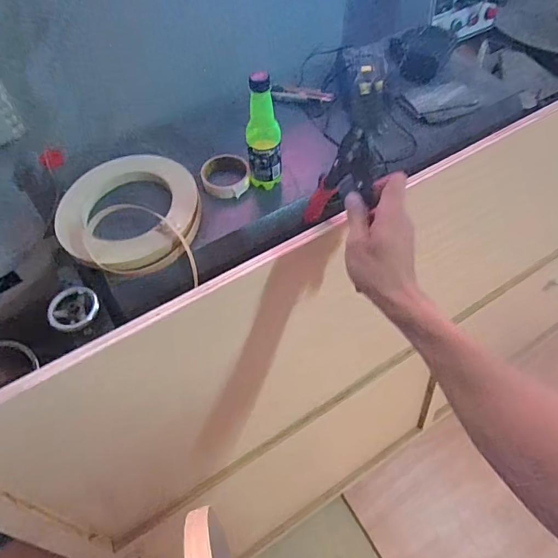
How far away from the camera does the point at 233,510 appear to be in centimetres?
114.9

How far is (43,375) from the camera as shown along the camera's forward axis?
1.465ft

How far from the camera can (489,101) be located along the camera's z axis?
33.84 inches

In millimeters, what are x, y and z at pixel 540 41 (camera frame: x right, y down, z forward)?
(1113, -1010, 1786)

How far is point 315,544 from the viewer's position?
121.0 centimetres

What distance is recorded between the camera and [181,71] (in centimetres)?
110.5

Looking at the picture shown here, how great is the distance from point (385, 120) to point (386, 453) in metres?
0.97

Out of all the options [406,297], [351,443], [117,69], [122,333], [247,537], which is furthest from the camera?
[351,443]

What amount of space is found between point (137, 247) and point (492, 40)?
1210 mm

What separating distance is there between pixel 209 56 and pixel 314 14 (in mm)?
315

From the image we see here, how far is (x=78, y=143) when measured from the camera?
3.336 feet

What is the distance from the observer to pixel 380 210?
43.7 centimetres

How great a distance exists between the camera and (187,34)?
1.07 metres

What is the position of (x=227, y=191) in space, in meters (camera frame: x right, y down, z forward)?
(-0.090, -0.152, 0.728)

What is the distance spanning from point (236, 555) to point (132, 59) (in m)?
1.31

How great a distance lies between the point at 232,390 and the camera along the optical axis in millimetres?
672

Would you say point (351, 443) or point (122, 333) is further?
point (351, 443)

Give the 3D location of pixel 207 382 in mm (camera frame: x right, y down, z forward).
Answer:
(-147, 212, 861)

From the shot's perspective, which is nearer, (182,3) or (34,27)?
(34,27)

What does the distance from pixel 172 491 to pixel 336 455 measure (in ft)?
2.08

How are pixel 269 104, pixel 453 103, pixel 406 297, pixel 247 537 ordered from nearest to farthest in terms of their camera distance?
pixel 406 297, pixel 269 104, pixel 453 103, pixel 247 537

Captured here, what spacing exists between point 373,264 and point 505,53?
114.0cm

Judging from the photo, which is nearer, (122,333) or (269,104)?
(122,333)
